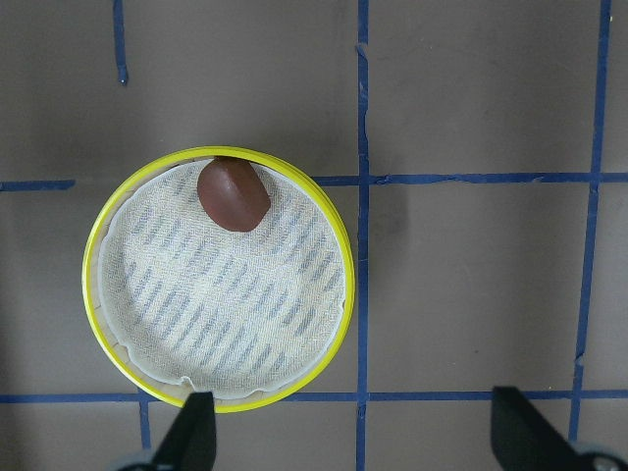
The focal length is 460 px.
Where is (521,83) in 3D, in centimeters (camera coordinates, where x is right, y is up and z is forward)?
(20.4, 15.2, 45.0)

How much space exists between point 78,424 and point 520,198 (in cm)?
54.2

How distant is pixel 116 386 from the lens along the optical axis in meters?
0.51

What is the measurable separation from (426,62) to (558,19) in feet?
0.44

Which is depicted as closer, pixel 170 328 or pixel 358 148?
pixel 170 328

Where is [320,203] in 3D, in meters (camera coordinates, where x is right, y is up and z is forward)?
(0.004, 0.027, 0.364)

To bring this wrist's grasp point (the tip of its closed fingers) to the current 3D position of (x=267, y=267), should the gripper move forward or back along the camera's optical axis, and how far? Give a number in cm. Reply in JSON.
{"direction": "forward", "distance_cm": 23.6}

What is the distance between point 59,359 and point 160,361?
17.5 centimetres

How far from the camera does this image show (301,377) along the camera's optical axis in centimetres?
39.4

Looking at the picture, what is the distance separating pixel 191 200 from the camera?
38.7cm

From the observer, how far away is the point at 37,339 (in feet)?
1.63

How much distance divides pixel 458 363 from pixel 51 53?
1.735ft

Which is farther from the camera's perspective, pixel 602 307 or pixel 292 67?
pixel 602 307

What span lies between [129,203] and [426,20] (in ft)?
1.07

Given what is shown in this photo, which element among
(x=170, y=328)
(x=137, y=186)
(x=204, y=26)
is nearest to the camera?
(x=137, y=186)

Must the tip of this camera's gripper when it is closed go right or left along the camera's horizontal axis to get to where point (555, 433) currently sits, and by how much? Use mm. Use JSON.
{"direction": "right", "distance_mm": 50}

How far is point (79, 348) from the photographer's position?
499 millimetres

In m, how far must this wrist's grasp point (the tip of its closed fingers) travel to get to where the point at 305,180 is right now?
0.23

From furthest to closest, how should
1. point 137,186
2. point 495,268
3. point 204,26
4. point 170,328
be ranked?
point 495,268
point 204,26
point 170,328
point 137,186

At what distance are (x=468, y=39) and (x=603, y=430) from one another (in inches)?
17.66

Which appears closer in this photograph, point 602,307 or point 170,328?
point 170,328

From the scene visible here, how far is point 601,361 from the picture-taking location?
1.620 ft

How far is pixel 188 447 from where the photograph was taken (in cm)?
11.6

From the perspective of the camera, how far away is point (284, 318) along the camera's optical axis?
0.40m

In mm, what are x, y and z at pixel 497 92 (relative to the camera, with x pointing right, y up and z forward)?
(181, 143, 451)

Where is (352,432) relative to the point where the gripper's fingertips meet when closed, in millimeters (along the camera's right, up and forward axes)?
(30, -161, 350)

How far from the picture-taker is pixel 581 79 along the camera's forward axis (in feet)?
1.47
